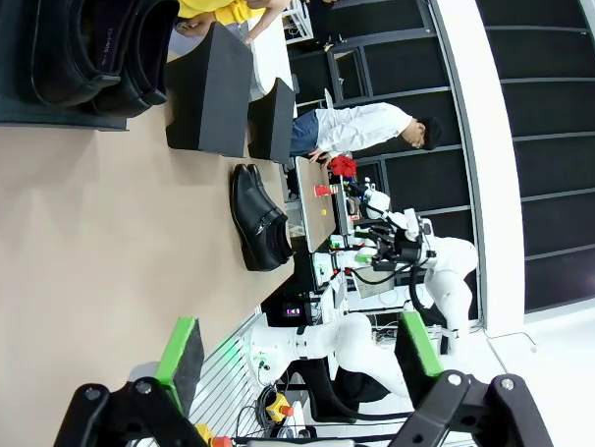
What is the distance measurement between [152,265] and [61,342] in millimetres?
213

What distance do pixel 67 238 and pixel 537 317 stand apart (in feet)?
17.136

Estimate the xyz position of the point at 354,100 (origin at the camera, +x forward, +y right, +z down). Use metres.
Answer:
(4.856, 0.819, -1.757)

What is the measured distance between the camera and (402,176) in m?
4.821

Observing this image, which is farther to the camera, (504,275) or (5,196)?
(504,275)

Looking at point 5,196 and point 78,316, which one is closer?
point 5,196

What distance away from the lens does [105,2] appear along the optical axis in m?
0.263

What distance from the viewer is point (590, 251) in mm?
3738

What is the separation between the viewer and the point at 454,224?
465.8cm

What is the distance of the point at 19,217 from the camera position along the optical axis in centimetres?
29.3

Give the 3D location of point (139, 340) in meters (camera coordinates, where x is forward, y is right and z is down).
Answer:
(0.457, -0.226, 0.167)

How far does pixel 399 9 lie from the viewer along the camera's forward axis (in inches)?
171.58

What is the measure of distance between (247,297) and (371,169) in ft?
14.249

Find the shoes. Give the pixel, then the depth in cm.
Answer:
(258,220), 84.1 cm

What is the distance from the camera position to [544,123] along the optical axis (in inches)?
148.28

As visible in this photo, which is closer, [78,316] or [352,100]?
[78,316]

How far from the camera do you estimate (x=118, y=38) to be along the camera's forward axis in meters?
0.268

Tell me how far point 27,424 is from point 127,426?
0.982 ft
